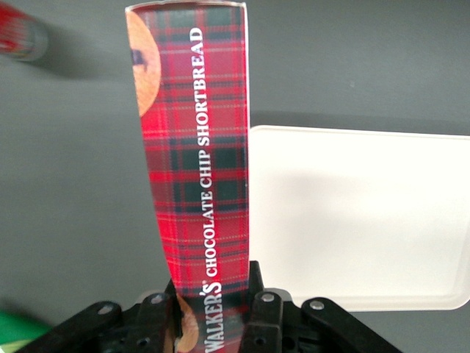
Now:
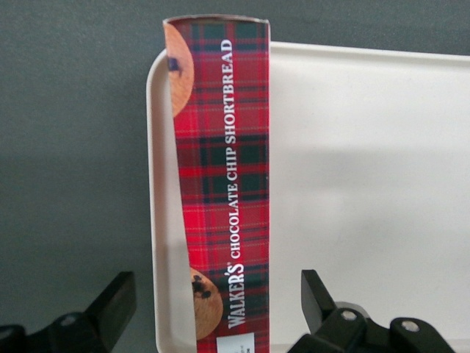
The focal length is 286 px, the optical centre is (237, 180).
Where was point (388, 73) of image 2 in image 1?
[363, 141]
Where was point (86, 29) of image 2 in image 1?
hidden
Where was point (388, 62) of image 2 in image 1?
[362, 136]
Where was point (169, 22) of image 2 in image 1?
moved
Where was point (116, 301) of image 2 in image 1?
on the gripper
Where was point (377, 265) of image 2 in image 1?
[361, 244]
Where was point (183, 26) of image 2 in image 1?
moved
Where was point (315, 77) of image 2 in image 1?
[325, 143]
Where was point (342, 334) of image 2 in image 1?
on the gripper
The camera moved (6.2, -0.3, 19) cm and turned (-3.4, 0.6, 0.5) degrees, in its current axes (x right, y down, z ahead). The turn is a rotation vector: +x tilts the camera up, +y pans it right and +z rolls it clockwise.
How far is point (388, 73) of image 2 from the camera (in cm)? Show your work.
Same point in image 1: (363, 141)
Lens distortion: small
Without the rotation = (363, 141) rotated by (3.4, -0.6, -0.5) degrees = (360, 123)
Disparity in y = 123 − 73 = 50 px
Pixels from centre = 123 − 180 = -57 px
Depth = (focal length × move down − pixels from centre × move ahead) / disparity = (286 × (-0.3) − (-57) × 19) / 50 = (-85.8 − (-1083)) / 50 = 997.2 / 50 = 19.9 cm
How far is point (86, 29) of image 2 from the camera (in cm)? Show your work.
Same point in image 1: hidden, so can't triangulate
Depth ≈ 17.5 cm
